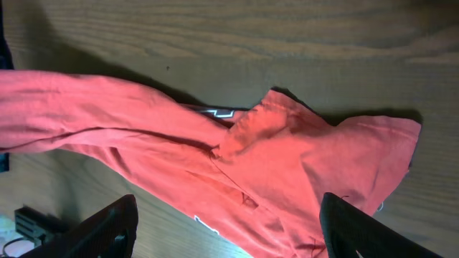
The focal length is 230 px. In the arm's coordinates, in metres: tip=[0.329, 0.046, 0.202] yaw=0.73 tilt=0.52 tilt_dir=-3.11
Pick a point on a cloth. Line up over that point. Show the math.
Cloth: at (244, 169)
Spot straight below the gripper: (292, 145)
Gap right in the picture ≈ -0.058 m
Gap up in the picture ≈ -0.037 m
Picture right, in the arm's axes = (cos(yaw), sin(yaw)) = (cos(0.73), sin(0.73)) = (0.745, 0.667)
Picture up, in the arm's axes = (-sin(yaw), cos(yaw)) = (-0.667, 0.745)
Move = gap right × picture right + gap up × picture up = -0.058 × (0.745, 0.667) + (-0.037) × (-0.667, 0.745) = (-0.019, -0.066) m
Target = tip + move = (0.329, 0.046) + (-0.019, -0.066) = (0.310, -0.020) m
Length of the move = √((-0.019)² + (-0.066)²) = 0.069 m
Already lined up (within 0.02 m)? 0.069 ≥ 0.02, so no
